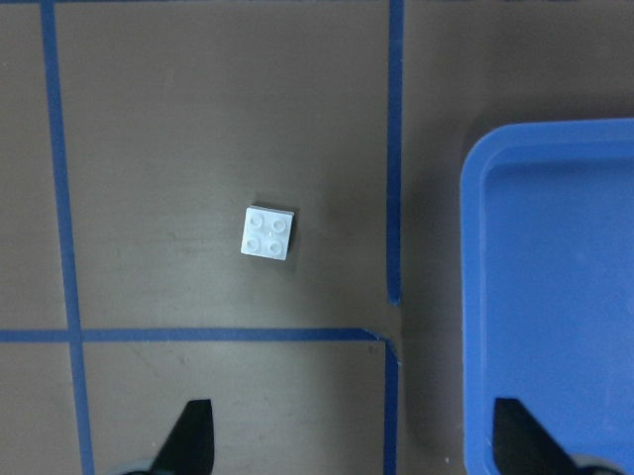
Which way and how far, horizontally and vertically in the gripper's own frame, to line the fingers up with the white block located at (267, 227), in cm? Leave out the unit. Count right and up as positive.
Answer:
-4.9, 4.9
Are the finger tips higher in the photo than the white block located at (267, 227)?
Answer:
no
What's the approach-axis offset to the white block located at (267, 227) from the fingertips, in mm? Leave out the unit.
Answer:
168
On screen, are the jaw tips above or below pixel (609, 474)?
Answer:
above
